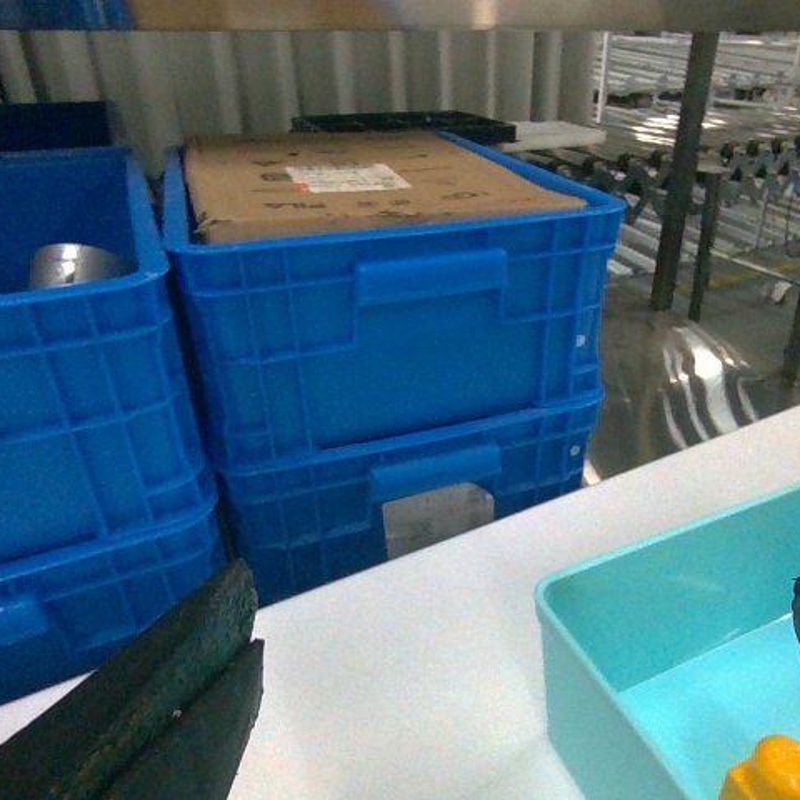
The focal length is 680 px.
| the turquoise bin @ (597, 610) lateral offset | 5.1 cm right |
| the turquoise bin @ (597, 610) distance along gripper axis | 16.1 cm |
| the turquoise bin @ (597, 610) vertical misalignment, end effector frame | 17.9 cm down |
